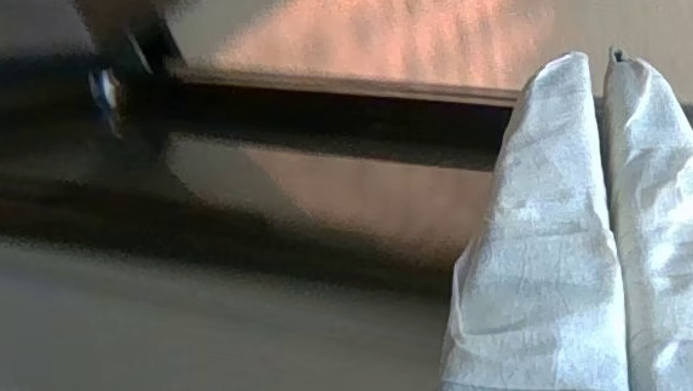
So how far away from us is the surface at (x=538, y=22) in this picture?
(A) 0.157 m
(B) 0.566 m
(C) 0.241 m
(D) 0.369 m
D
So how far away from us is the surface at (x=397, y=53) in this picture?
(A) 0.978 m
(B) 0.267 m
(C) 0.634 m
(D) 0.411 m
D
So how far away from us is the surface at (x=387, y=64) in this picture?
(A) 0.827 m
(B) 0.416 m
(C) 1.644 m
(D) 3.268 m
B
